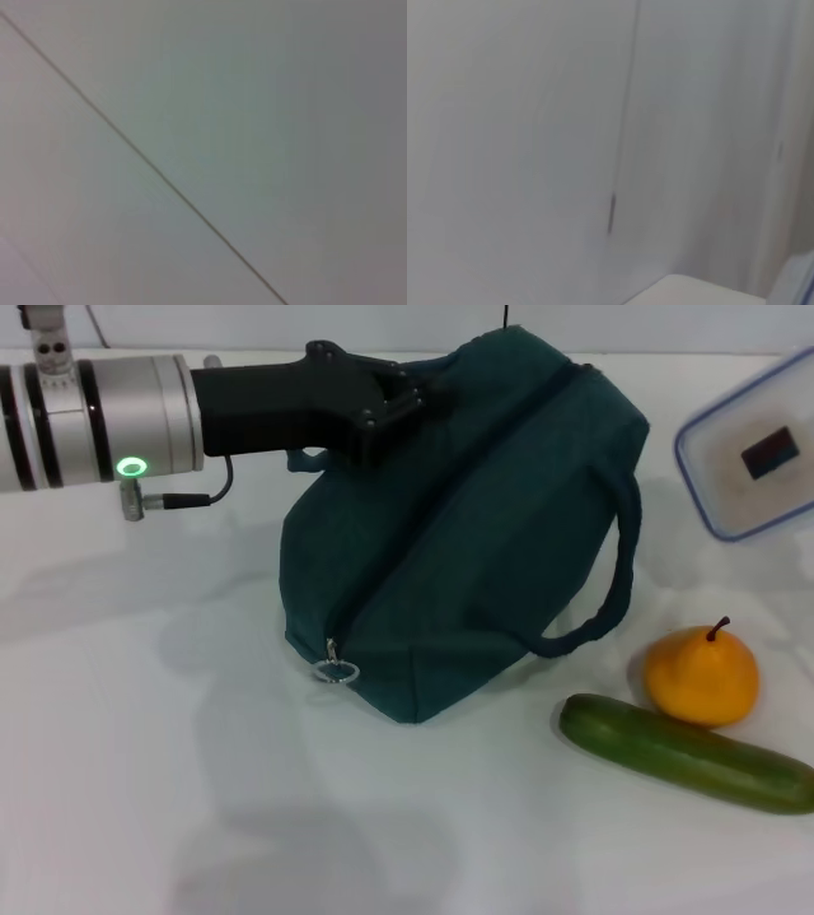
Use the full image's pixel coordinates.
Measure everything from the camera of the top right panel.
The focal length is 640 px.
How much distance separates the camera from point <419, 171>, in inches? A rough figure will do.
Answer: 16 in
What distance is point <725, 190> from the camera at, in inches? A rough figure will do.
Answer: 42 in
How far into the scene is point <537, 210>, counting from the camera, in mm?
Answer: 549 mm
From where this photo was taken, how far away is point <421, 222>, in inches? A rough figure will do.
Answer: 17 in
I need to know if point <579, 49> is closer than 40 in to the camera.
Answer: yes
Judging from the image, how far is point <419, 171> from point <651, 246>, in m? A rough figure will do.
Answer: 0.45 m
